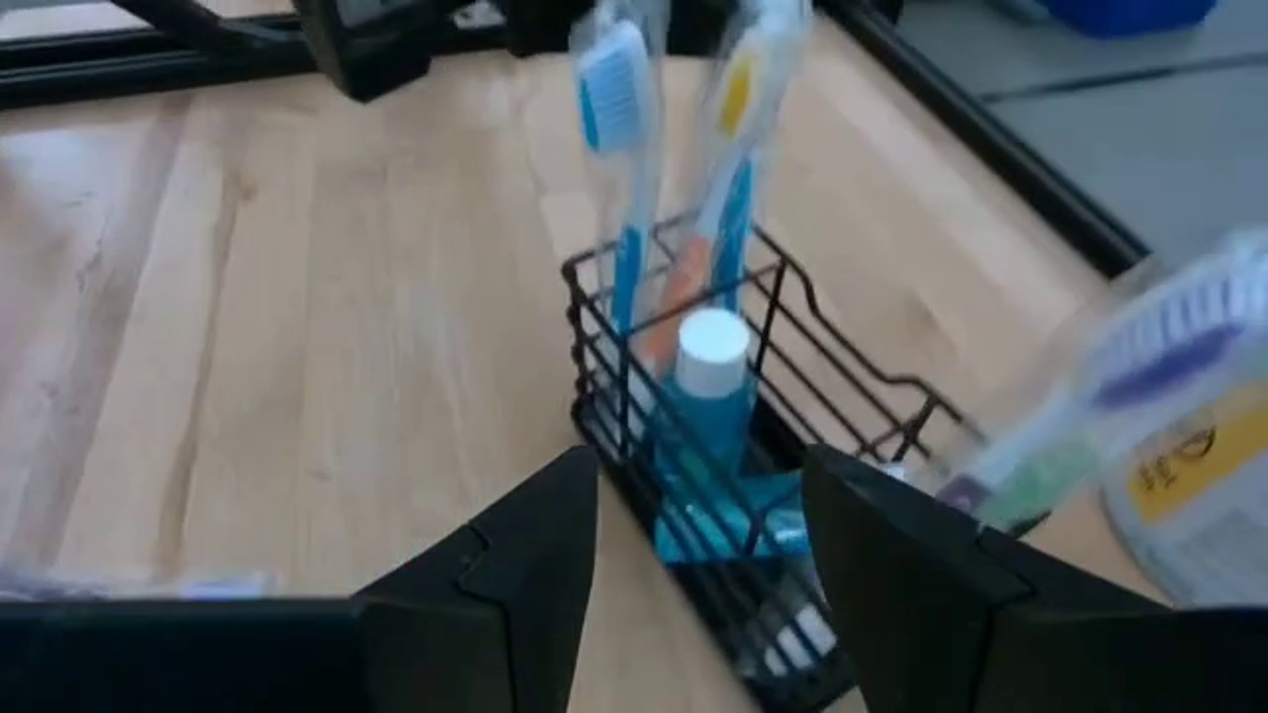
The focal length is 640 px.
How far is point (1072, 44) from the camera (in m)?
2.353
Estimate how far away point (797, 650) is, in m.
0.212
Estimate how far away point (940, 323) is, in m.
0.344
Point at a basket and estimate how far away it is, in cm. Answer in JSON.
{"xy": [799, 682], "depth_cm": 20.6}
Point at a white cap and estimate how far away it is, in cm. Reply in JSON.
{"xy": [710, 367], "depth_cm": 19.9}
